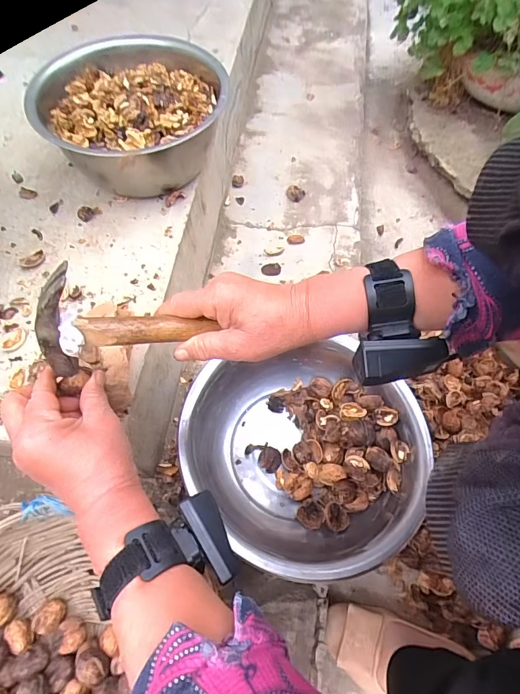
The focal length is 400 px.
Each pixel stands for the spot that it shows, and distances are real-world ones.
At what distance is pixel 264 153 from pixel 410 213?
33.6 centimetres

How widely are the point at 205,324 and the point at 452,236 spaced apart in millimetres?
211

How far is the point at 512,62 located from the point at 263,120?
489mm

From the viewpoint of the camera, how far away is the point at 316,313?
324mm

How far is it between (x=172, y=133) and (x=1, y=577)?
22.26 inches

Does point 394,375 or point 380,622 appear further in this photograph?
point 380,622

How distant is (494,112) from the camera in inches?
34.29

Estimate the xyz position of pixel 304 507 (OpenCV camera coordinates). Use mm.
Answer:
(56, 205, 515)

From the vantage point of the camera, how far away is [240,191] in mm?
787

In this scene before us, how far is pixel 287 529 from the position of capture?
1.635ft

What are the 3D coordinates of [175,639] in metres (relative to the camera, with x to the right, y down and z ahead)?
(-0.046, 0.158, 0.218)

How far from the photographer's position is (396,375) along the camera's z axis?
321mm

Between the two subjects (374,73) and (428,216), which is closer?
(428,216)

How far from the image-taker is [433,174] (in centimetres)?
87.2

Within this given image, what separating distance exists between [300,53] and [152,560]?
1215 mm

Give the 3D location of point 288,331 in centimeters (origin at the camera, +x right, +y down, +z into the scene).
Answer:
(2.3, -1.2, 32.5)

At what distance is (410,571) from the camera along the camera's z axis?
57.2 cm

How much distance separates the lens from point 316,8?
1223mm

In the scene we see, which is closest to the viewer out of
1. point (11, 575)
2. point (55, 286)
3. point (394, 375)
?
point (55, 286)

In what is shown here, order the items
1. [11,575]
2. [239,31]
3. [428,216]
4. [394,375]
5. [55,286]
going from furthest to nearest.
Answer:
[428,216] → [239,31] → [11,575] → [394,375] → [55,286]

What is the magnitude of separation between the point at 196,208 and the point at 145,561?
0.481 metres

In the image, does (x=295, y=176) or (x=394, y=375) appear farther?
(x=295, y=176)

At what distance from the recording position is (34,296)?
0.506 metres
